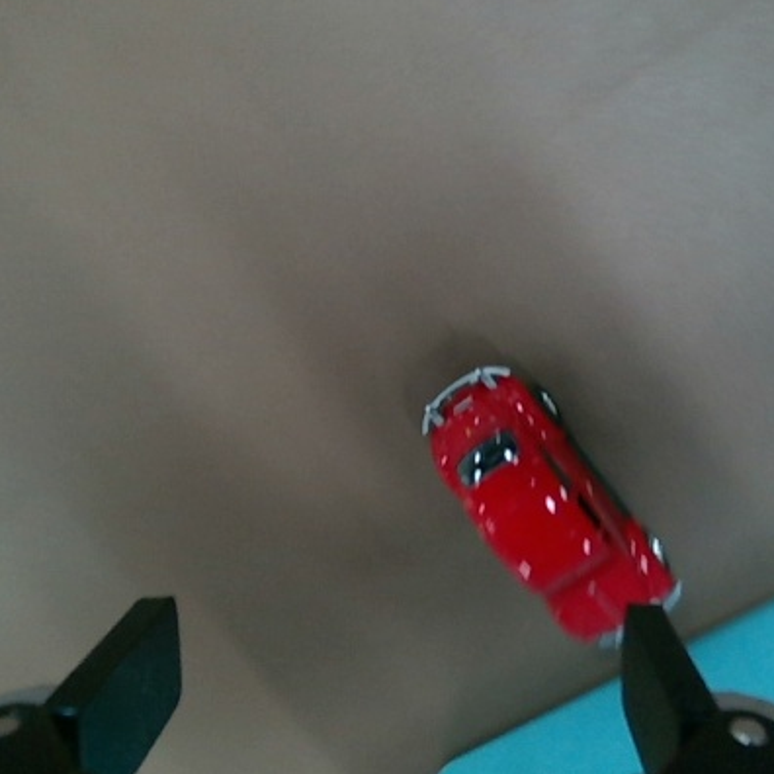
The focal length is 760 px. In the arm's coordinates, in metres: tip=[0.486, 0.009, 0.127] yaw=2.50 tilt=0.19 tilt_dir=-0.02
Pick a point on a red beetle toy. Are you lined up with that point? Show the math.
Red beetle toy: at (516, 470)
Going straight down, the gripper lands at: (466, 459)
Offset right in the picture ≈ 0.018 m
Offset up in the picture ≈ -0.002 m
Picture right, in the arm's axes = (cos(yaw), sin(yaw)) = (cos(2.50), sin(2.50)) = (-0.801, 0.598)
Picture up, in the arm's axes = (-sin(yaw), cos(yaw)) = (-0.598, -0.801)
Move = offset right · picture right + offset up · picture up = 0.018 · (-0.801, 0.598) + (-0.002) · (-0.598, -0.801) = (-0.013, 0.012) m
New position = tip + move = (0.486, 0.009) + (-0.013, 0.012) = (0.473, 0.021) m
Distance to move = √((-0.013)² + 0.012²) = 0.018 m
Lined up (within 0.02 m)? 0.018 < 0.02, so yes
